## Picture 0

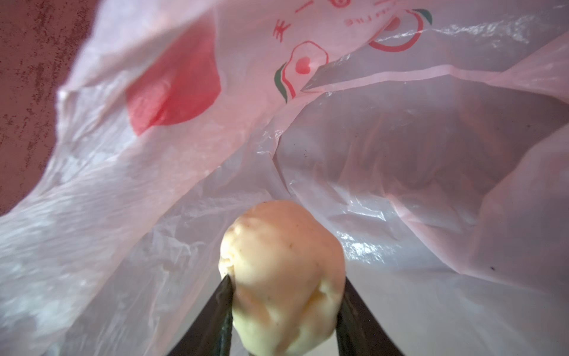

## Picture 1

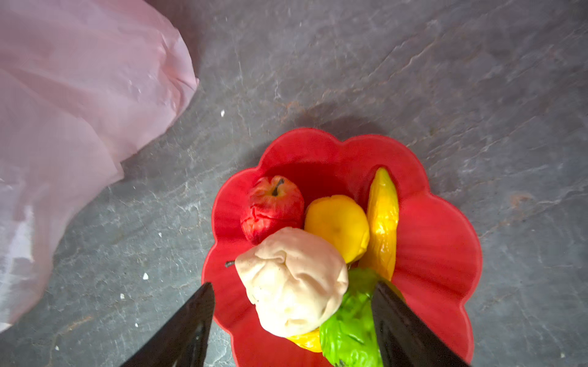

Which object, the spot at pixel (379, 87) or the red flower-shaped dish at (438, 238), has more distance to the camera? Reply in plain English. Between the spot at pixel (379, 87) and the red flower-shaped dish at (438, 238), the one lying at greater depth is the spot at pixel (379, 87).
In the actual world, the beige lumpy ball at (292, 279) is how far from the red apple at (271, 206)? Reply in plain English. The beige lumpy ball at (292, 279) and the red apple at (271, 206) sit about 6.3 centimeters from each other.
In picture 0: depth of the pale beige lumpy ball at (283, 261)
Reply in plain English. The image puts the pale beige lumpy ball at (283, 261) at a depth of 7.9 centimeters.
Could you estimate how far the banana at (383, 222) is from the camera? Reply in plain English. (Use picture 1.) The distance between the camera and the banana at (383, 222) comes out to 19.3 centimeters.
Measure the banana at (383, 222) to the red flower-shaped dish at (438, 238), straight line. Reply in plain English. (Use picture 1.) The 3D distance between the banana at (383, 222) and the red flower-shaped dish at (438, 238) comes to 5.1 centimeters.
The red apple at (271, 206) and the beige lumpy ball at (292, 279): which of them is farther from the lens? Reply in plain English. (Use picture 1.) Given the red apple at (271, 206) and the beige lumpy ball at (292, 279), the farther one from the lens is the red apple.
